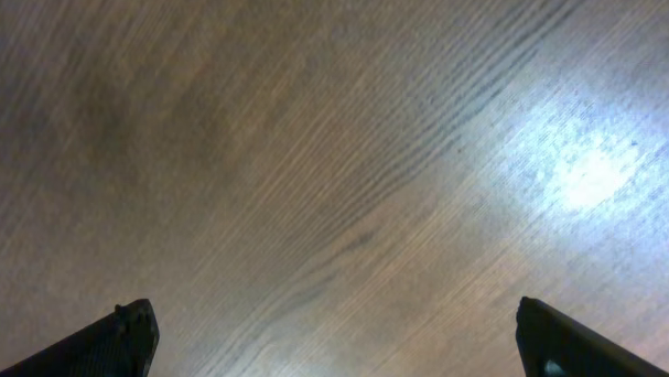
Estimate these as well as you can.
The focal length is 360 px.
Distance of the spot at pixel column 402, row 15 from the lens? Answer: 18.1 cm
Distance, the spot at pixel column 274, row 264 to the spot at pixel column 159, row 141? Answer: 9.9 cm
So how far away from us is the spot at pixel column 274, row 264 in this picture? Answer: 22.5 cm
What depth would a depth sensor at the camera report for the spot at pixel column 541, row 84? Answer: 19.6 cm
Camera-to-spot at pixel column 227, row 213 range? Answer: 21.2 cm
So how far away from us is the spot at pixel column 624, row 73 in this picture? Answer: 19.7 cm
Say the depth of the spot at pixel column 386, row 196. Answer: 21.3 cm
